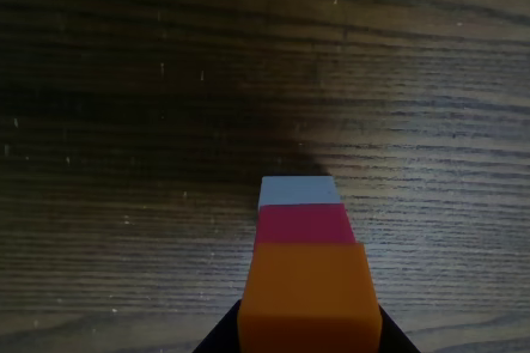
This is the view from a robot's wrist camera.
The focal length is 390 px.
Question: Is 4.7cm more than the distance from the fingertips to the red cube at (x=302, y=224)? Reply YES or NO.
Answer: YES

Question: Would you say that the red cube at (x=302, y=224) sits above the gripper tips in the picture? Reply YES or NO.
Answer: YES

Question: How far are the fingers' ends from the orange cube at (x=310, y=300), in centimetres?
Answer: 2.2cm

